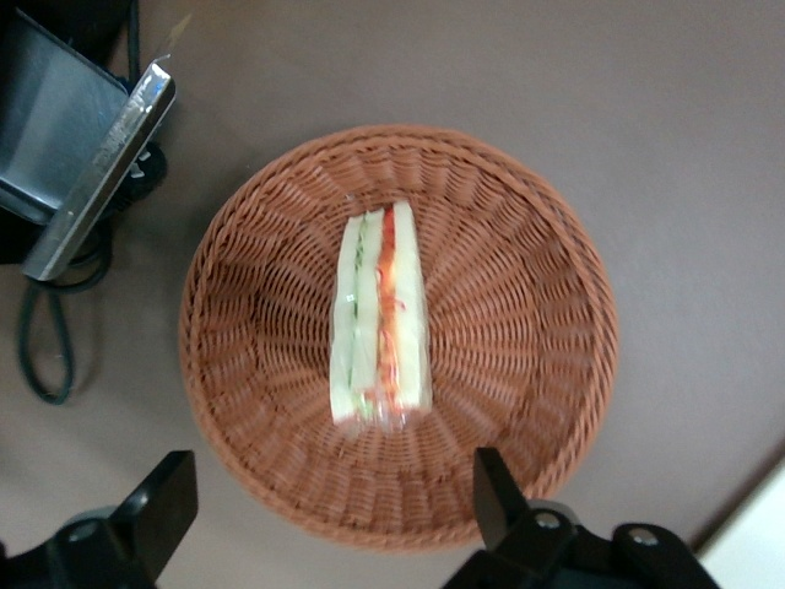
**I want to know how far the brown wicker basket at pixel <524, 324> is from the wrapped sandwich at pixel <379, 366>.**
Around 14.1cm, point to point.

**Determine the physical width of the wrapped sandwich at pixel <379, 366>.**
Close to 5.6cm.

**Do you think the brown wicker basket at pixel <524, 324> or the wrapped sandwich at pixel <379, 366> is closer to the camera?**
It's the wrapped sandwich.

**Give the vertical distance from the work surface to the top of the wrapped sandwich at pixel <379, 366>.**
Its top is 12.7cm up.

